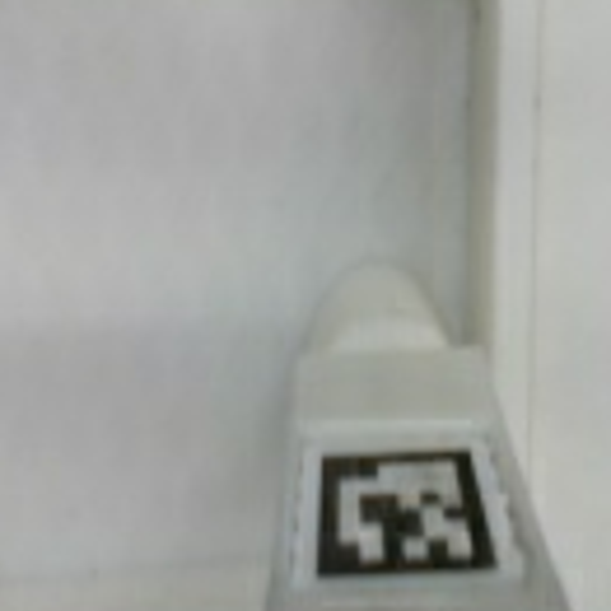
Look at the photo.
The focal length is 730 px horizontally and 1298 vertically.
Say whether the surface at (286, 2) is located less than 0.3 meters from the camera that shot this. yes
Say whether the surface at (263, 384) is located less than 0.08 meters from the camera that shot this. no
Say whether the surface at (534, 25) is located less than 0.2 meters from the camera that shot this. yes
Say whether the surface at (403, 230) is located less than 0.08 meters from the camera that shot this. no
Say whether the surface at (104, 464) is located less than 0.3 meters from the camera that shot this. yes
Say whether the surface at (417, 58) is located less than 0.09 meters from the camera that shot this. no
